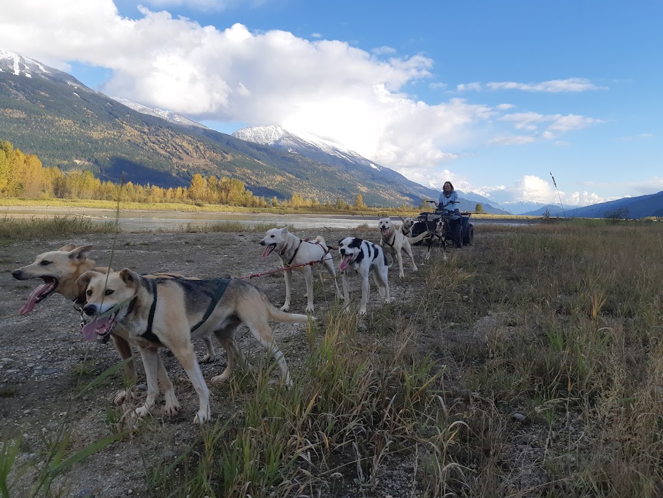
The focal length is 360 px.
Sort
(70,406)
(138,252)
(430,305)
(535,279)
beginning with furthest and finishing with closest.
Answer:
1. (138,252)
2. (535,279)
3. (430,305)
4. (70,406)

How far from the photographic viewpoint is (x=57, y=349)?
4.43 metres

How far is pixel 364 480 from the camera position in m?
2.41

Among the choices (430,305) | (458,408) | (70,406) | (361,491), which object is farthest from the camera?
(430,305)

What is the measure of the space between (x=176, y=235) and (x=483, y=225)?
22.5 metres

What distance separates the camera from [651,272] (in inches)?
281

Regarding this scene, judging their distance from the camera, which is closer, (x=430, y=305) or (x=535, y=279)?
(x=430, y=305)

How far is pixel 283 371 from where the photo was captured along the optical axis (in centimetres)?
326

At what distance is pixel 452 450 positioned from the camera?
2604 millimetres

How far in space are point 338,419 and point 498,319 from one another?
3.45m

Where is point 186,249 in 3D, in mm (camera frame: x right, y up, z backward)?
(-4955, -33, -12367)

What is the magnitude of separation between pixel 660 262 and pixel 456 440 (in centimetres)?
920

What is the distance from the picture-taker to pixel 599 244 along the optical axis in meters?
12.0

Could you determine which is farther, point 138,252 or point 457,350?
point 138,252

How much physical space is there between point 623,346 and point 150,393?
474 centimetres

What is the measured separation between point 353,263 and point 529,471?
14.3 ft

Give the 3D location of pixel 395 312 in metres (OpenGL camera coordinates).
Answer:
(1.09, -1.08, -6.19)

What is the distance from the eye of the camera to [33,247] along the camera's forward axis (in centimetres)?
1127

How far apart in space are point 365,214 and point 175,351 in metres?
70.2

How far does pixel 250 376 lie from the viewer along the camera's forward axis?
3582 millimetres

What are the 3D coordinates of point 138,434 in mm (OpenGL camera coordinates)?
(-1516, -1460, -2842)

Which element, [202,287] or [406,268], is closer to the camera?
[202,287]

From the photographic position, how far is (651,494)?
2.01 metres
